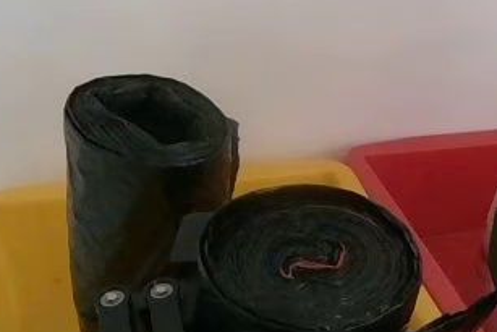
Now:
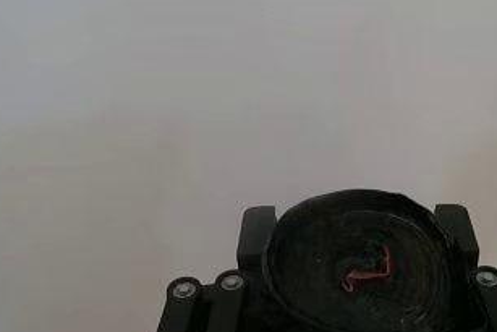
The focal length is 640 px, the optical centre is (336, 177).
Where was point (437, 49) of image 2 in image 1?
out of view
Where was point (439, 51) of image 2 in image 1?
out of view
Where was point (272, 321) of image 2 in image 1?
moved
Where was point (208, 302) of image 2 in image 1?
on the gripper
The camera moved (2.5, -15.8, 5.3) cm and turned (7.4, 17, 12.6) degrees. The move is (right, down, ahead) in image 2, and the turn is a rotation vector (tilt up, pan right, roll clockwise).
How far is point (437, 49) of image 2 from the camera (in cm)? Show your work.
Same point in image 1: out of view, so can't triangulate
Depth by eye ≈ 35.5 cm
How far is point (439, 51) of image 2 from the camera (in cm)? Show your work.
Same point in image 1: out of view, so can't triangulate
Depth by eye ≈ 35.7 cm
